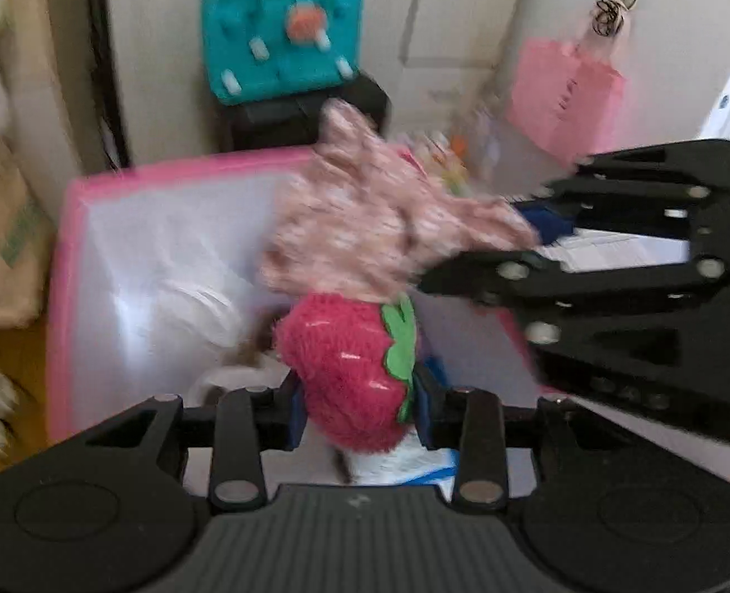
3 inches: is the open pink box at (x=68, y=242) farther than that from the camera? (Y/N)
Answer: Y
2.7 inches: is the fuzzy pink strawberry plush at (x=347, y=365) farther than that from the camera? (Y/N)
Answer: Y
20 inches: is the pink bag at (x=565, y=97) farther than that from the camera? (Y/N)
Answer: Y
